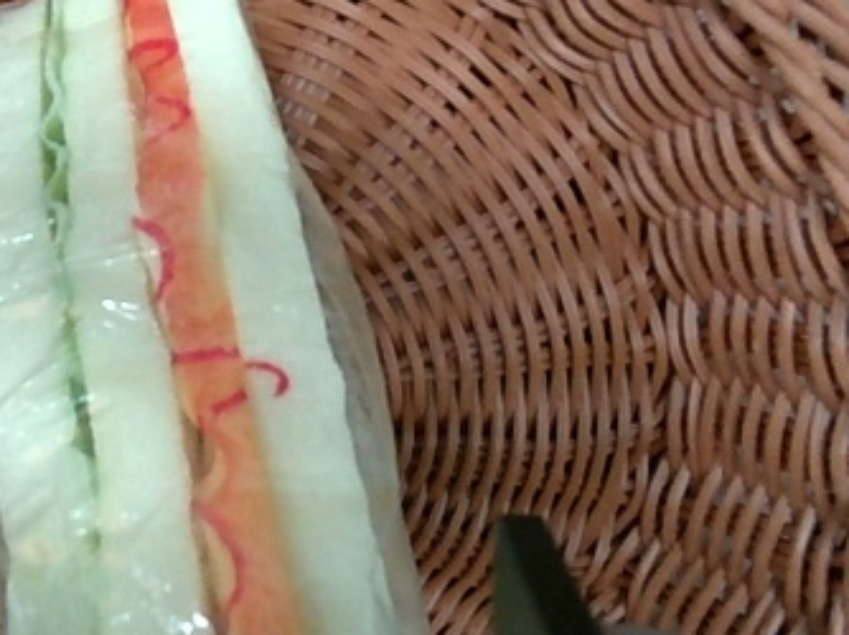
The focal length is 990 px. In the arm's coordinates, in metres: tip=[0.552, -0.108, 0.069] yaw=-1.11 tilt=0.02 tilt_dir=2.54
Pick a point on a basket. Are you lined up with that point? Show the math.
Basket: pixel (593, 110)
Spot straight below the gripper: (236, 539)
Gap right in the picture: about 0.069 m
Gap up in the picture: about 0.067 m
Picture right, in the arm's axes = (cos(yaw), sin(yaw)) = (cos(-1.11), sin(-1.11)) = (0.445, -0.896)
Picture up, in the arm's axes = (-sin(yaw), cos(yaw)) = (0.896, 0.445)
Move = gap right * picture right + gap up * picture up = 0.069 * (0.445, -0.896) + 0.067 * (0.896, 0.445) = (0.091, -0.032) m
New position = tip + move = (0.552, -0.108) + (0.091, -0.032) = (0.643, -0.140) m
Distance to move = sqrt(0.091^2 + (-0.032)^2) = 0.096 m
Lined up (within 0.02 m)? 0.096 >= 0.02, so no
